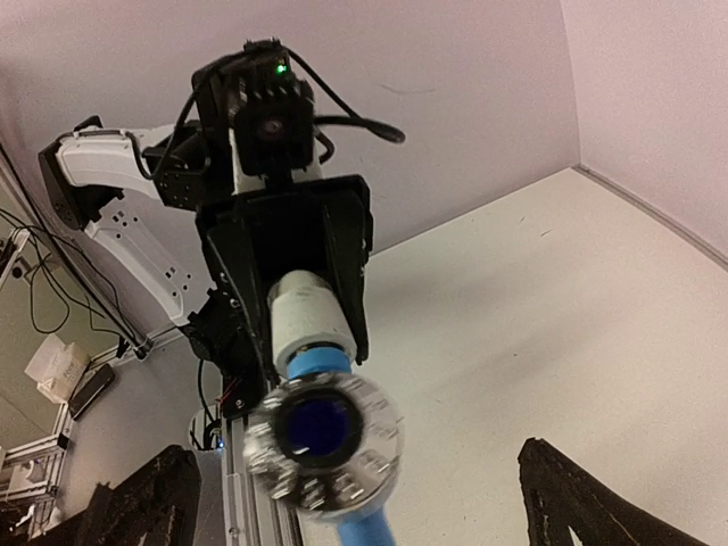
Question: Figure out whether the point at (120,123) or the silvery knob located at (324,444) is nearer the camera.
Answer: the silvery knob located at (324,444)

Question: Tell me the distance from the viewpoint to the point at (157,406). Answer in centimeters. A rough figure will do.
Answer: about 62 centimeters

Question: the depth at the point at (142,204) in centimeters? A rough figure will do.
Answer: about 62 centimeters

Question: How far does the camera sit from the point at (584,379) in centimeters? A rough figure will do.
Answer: about 41 centimeters

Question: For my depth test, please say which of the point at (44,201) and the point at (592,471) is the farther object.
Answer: the point at (44,201)

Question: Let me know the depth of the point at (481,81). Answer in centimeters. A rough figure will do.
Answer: about 63 centimeters

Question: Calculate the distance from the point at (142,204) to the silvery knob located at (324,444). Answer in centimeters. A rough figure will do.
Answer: about 67 centimeters

